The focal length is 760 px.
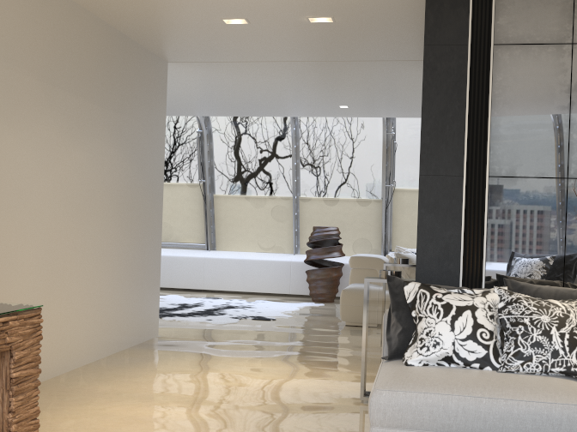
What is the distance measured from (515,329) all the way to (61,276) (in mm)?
3396

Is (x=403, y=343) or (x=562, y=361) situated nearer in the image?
(x=562, y=361)

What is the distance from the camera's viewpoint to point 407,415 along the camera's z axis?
3.77 meters

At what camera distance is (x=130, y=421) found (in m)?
4.57

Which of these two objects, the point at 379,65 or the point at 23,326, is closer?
the point at 23,326

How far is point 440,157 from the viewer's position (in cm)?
514

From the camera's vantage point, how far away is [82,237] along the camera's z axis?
20.2 feet

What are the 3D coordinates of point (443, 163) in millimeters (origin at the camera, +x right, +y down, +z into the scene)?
(1039, -354, 5134)

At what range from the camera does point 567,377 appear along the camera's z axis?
4164mm

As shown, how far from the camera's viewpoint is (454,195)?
5117 millimetres

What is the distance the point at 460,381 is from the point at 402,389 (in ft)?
1.08

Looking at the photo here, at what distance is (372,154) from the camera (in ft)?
42.2

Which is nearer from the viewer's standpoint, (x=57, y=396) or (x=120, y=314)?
(x=57, y=396)

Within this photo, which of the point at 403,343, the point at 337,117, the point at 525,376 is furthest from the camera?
the point at 337,117

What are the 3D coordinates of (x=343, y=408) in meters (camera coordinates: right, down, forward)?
(0.37, 1.30, 5.11)

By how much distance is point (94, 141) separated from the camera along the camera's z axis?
6.32 metres

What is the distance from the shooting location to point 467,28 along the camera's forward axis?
202 inches

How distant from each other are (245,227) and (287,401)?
840 centimetres

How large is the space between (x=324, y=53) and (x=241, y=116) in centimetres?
456

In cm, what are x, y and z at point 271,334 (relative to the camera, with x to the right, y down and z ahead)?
(-19, 132, 845)

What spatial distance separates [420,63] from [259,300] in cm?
561

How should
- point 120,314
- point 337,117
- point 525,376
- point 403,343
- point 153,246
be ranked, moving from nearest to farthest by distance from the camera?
1. point 525,376
2. point 403,343
3. point 120,314
4. point 153,246
5. point 337,117

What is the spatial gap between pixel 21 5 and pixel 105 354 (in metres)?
3.07
